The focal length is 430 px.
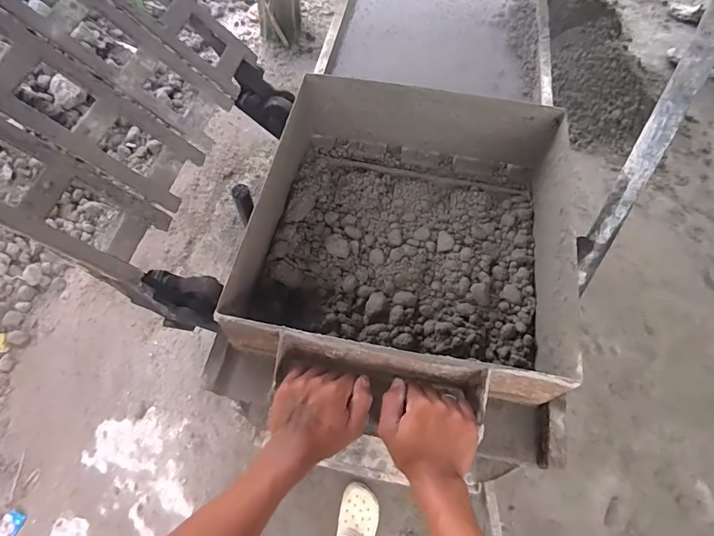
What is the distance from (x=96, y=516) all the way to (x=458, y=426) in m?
1.305

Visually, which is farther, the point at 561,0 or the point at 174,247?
the point at 561,0

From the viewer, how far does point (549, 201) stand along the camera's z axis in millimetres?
723

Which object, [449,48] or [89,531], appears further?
[89,531]

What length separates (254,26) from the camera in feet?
8.282

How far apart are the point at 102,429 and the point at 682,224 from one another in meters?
2.432

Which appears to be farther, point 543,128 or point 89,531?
point 89,531

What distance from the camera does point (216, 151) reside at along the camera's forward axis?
6.478 feet

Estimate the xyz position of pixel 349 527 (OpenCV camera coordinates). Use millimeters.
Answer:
(-25, 717, 1205)

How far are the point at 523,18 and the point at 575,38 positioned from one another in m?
1.380

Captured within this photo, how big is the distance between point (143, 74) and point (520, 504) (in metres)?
1.493

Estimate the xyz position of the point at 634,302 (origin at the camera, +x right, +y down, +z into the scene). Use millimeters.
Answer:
(1030, 125, 1652)

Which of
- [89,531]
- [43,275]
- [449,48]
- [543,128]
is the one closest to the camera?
[543,128]

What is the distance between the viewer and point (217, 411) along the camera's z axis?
1392mm

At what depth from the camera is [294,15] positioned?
2211mm

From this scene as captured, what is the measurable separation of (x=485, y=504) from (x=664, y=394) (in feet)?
2.972

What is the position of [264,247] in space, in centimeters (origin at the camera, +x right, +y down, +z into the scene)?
(-14.9, -3.3, 66.9)

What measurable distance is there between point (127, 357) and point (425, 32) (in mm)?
1408

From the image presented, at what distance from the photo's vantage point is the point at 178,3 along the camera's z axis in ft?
2.336

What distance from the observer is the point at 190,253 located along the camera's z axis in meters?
1.706

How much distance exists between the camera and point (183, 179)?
183.7 cm

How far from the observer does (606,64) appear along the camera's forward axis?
2113 mm

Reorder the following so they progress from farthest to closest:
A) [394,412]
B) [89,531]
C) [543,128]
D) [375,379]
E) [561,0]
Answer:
[561,0] > [89,531] > [543,128] > [375,379] > [394,412]
